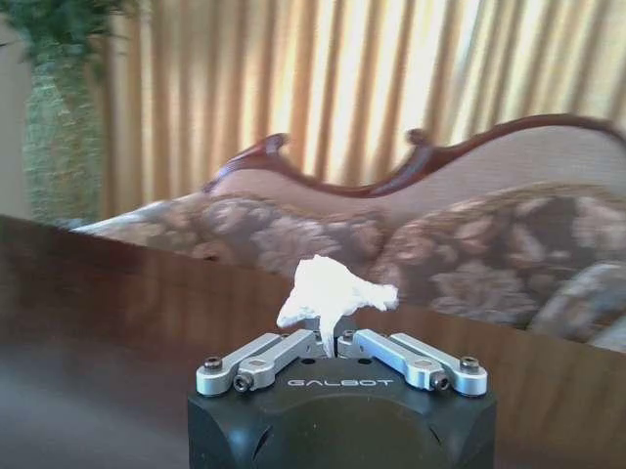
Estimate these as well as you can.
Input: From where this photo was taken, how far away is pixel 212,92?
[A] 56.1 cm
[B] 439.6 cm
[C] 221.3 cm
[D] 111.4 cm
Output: [C] 221.3 cm
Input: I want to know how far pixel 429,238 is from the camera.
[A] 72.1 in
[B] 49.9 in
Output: [B] 49.9 in
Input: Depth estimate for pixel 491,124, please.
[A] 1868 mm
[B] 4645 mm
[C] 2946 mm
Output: [A] 1868 mm
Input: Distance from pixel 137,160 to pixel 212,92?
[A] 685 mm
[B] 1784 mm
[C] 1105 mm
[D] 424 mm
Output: [A] 685 mm
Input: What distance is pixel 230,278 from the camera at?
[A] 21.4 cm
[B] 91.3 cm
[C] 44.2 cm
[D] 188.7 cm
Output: [C] 44.2 cm
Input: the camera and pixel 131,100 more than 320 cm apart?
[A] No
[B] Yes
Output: [A] No
